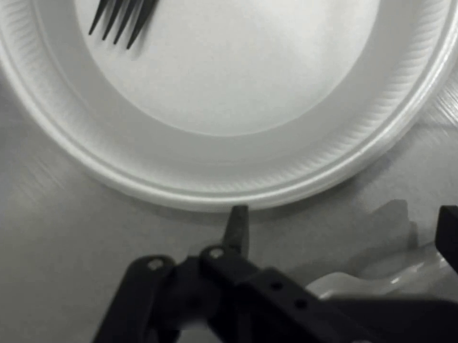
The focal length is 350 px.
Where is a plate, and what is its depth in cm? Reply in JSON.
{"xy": [234, 164], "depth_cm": 17.1}
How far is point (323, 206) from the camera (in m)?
0.18
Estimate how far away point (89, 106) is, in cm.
16.7
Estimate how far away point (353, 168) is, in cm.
15.4
